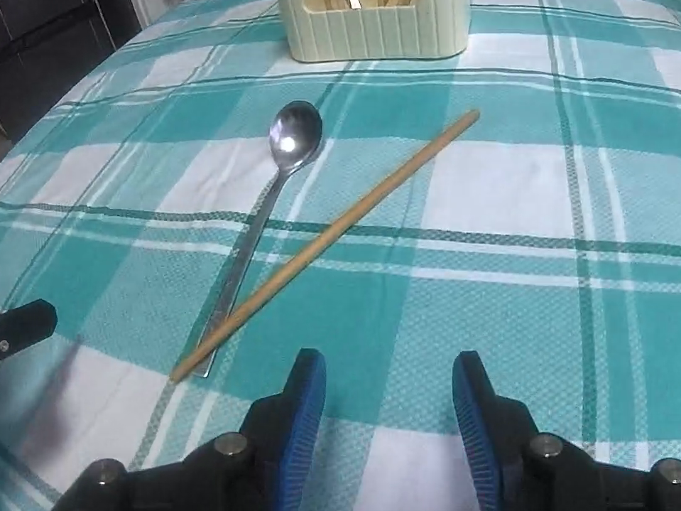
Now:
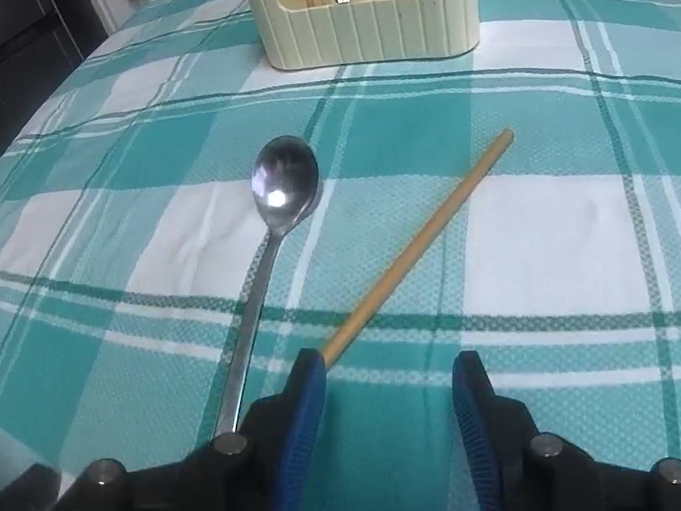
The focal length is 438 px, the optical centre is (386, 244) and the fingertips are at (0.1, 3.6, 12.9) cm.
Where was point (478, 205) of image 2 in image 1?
[443, 159]
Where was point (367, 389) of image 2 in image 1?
[340, 275]
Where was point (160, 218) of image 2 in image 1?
[190, 163]
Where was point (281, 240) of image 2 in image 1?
[288, 177]
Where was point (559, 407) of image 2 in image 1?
[488, 296]
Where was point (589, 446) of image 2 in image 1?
[512, 326]
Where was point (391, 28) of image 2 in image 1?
[392, 31]
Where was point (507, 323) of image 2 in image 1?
[453, 236]
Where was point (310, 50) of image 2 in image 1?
[325, 46]
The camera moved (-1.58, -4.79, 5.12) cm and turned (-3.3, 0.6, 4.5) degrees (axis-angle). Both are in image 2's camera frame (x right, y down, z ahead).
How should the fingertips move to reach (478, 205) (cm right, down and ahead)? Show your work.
In image 1: (443, 159)
Lens distortion: small
With the camera's turn undone = (443, 159) rotated by (3.3, -0.6, -4.5) degrees = (431, 129)
Disparity in y = 129 - 205 = -76 px
Pixels from centre = 129 - 244 = -115 px
Depth = (focal length * move down - pixels from centre * move ahead) / disparity = (438 * (-4.79) - (-115) * 5.12) / (-76) = (-2098.02 - (-588.8)) / (-76) = -1509.22 / (-76) = 19.9 cm
Right of the camera = (x - centre x) * depth / focal length = (478 - 386) * 19.9 / 438 = 4.2 cm
Down from the camera = (y - centre y) * depth / focal length = (205 - 244) * 19.9 / 438 = -1.8 cm
Offset = (right, down, depth) - fingertips = (4.2, -1.8, 19.9) - (0.1, 3.6, 12.9) = (4.1, -5.4, 7.0) cm
Is that point where the fingertips would close? no
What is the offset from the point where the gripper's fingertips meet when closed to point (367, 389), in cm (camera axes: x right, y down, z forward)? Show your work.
In image 1: (340, 275)
Lens distortion: small
With the camera's turn undone = (340, 275) rotated by (3.3, -0.6, -4.5) degrees = (337, 253)
Disparity in y = 253 - 389 = -136 px
Pixels from centre = 253 - 244 = 9 px
Depth = (focal length * move down - pixels from centre * move ahead) / disparity = (438 * (-4.79) - 9 * 5.12) / (-136) = (-2098.02 - 46.08) / (-136) = -2144.1 / (-136) = 15.8 cm
Right of the camera ≈ -0.7 cm
Down from the camera ≈ 5.4 cm
Offset = (right, down, depth) - fingertips = (-0.7, 5.4, 15.8) - (0.1, 3.6, 12.9) = (-0.8, 1.8, 2.9) cm
Is that point where the fingertips would close? no
